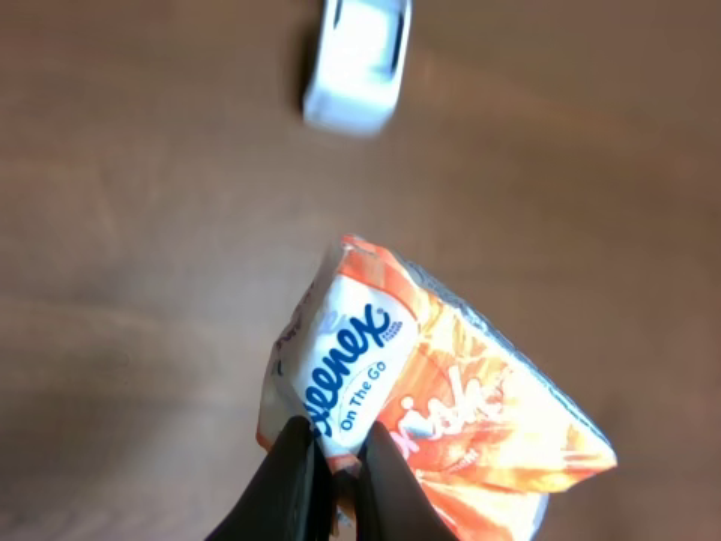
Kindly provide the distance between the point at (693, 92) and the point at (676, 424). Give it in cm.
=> 52.5
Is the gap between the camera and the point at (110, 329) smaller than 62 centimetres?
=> Yes.
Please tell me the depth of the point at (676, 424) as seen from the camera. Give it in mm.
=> 681
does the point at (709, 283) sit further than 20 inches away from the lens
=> Yes.
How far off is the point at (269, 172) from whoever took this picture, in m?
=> 0.502
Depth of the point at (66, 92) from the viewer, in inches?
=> 17.0
